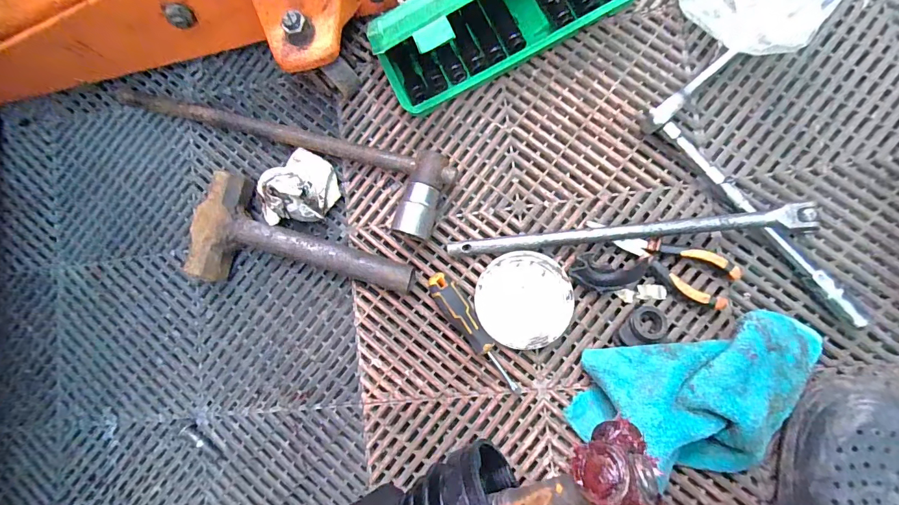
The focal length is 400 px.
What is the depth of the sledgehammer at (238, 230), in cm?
46.1
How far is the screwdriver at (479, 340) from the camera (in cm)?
43.4
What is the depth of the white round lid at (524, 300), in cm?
44.1
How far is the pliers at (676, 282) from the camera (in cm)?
42.2
